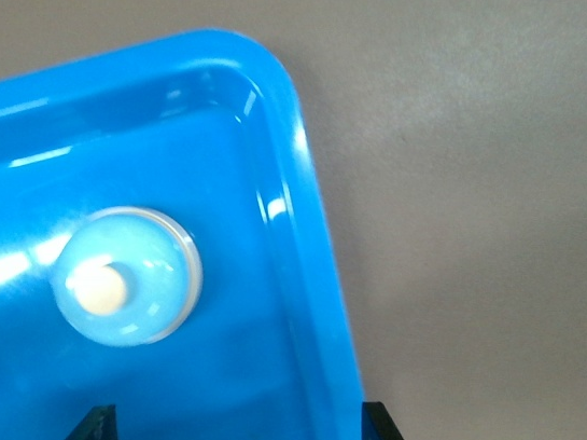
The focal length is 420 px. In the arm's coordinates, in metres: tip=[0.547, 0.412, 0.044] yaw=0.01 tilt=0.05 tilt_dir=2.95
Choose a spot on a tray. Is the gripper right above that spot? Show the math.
Tray: pixel (238, 408)
Spot straight below the gripper: (248, 367)
Error right in the image ≈ -0.005 m
Error up in the image ≈ -0.022 m
Image right, in the arm's axes = (cos(yaw), sin(yaw)) = (cos(0.01), sin(0.01)) = (1.000, 0.010)
Image up, in the arm's axes = (-sin(yaw), cos(yaw)) = (-0.010, 1.000)
Move = error right × image right + error up × image up = -0.005 × (1.000, 0.010) + (-0.022) × (-0.010, 1.000) = (-0.005, -0.022) m
Goal = tip + move = (0.547, 0.412) + (-0.005, -0.022) = (0.542, 0.390) m
Distance to move = √((-0.005)² + (-0.022)²) = 0.023 m
Lined up (within 0.02 m)? 0.023 ≥ 0.02, so no
